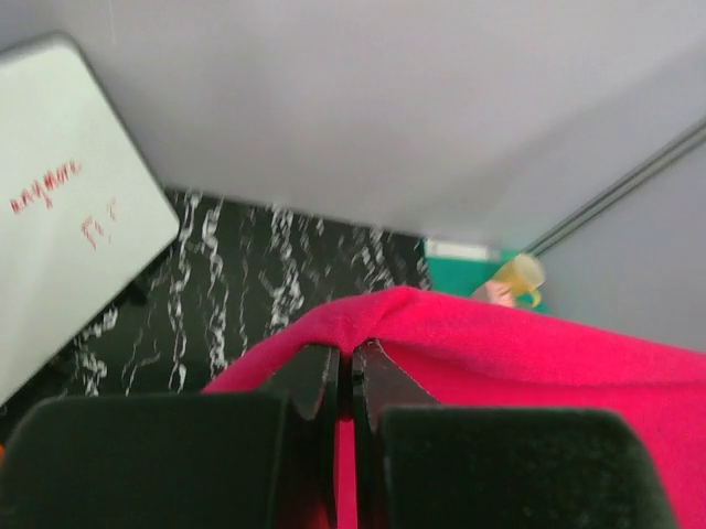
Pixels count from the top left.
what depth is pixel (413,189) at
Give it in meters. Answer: 0.852 meters
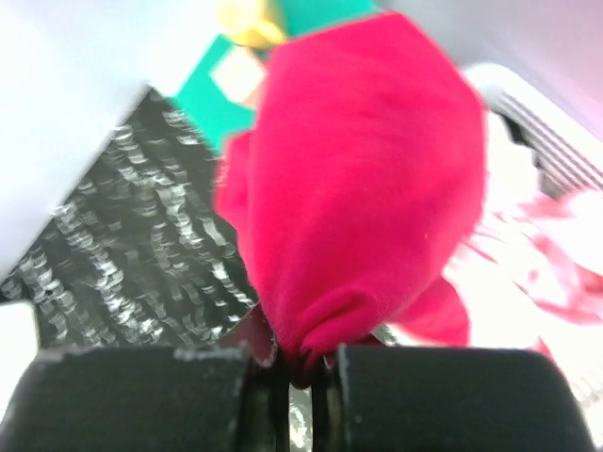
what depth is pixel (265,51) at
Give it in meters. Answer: 0.538 meters
